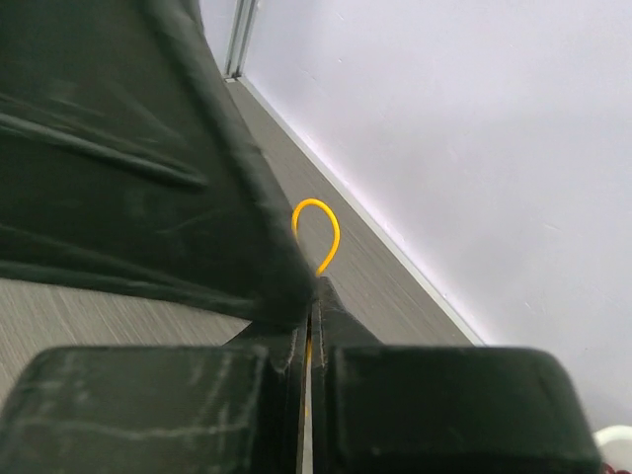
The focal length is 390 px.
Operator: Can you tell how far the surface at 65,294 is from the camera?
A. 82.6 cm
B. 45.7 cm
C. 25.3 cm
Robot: B. 45.7 cm
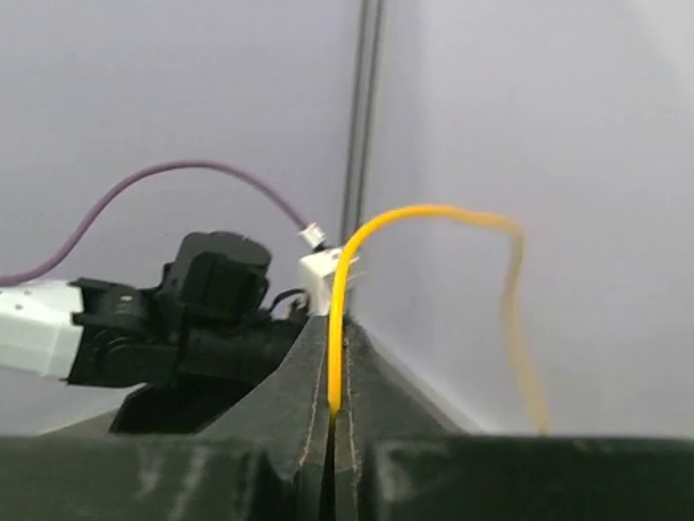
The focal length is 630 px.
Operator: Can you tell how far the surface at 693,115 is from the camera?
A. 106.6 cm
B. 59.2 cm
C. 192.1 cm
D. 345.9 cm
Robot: B. 59.2 cm
